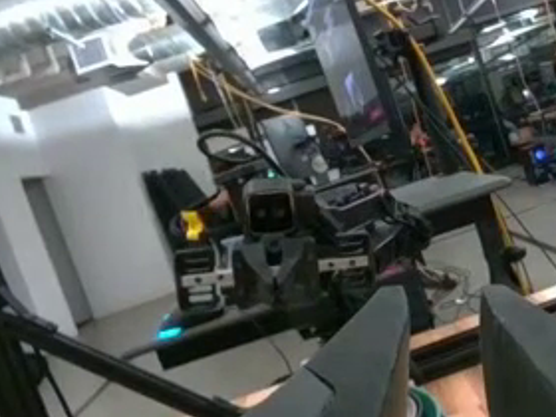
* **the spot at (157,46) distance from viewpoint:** 5362 millimetres.
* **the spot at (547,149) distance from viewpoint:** 5266 millimetres.
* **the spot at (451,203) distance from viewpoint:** 1153 millimetres.
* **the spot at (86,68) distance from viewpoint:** 5311 millimetres.
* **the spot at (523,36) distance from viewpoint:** 5240 millimetres.
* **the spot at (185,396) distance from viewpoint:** 764 millimetres.
